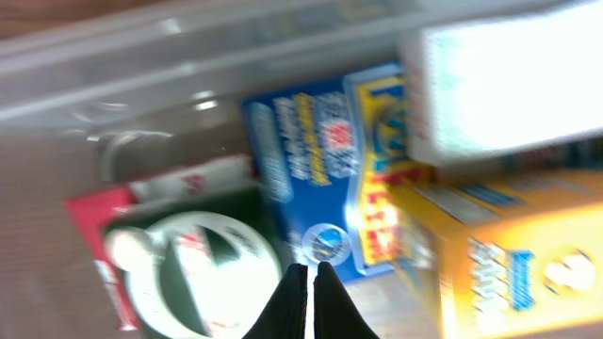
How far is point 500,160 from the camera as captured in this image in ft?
0.470

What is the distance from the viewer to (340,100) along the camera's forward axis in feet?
0.443

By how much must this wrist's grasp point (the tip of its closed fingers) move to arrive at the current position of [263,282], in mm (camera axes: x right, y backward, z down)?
(-15, -25, 11)

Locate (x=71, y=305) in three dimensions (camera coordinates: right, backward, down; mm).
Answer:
(-137, -178, 80)

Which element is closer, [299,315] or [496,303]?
[299,315]

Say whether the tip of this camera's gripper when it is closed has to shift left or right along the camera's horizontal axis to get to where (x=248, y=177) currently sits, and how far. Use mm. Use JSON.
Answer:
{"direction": "left", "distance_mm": 24}

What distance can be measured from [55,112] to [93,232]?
0.075 meters

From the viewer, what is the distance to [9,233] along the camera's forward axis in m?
0.170

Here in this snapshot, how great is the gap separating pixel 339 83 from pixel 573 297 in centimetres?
11.4

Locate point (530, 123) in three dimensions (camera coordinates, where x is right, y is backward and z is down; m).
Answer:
(0.089, -0.118, -0.018)

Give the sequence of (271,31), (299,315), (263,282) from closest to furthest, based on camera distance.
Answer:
(299,315) → (263,282) → (271,31)

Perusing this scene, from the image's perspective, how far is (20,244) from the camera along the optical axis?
0.172 m

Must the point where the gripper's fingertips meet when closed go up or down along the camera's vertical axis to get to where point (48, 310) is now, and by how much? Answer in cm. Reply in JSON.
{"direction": "down", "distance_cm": 4.9}

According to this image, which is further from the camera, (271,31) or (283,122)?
(271,31)

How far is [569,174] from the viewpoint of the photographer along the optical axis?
0.447 feet

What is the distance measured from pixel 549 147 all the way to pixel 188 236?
6.53 inches

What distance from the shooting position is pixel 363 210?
0.144 m

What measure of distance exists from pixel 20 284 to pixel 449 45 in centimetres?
25.2

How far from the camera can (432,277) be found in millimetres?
103

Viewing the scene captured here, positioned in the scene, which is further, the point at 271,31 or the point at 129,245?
the point at 271,31

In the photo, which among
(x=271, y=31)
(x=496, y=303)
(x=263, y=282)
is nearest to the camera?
(x=496, y=303)

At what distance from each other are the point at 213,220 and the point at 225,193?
0.012m

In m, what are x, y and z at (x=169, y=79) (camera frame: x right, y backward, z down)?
(-0.072, -0.162, -0.048)

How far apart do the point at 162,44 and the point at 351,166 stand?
11.7 centimetres

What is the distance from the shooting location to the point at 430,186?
0.140m

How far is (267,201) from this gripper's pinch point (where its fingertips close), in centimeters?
3.8

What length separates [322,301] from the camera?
0.069m
